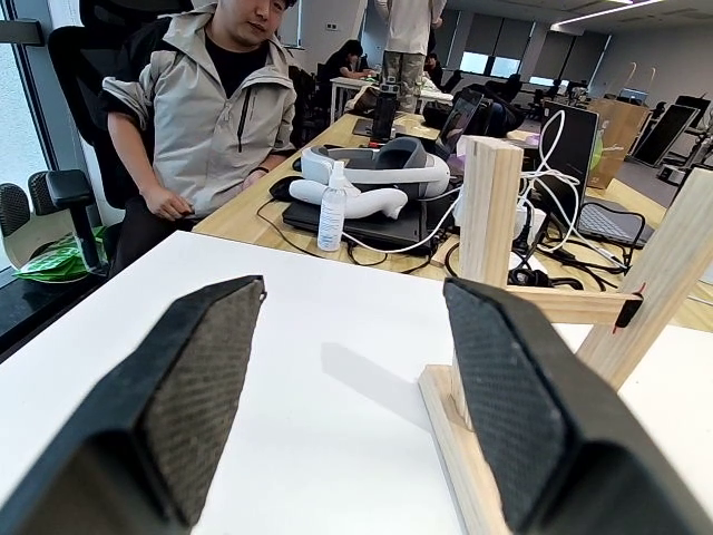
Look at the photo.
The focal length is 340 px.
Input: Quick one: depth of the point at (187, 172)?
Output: 92.8 cm
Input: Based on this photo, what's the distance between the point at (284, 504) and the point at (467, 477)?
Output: 13.1 cm
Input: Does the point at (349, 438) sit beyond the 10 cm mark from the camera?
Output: yes
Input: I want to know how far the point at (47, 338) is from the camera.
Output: 31.3 cm
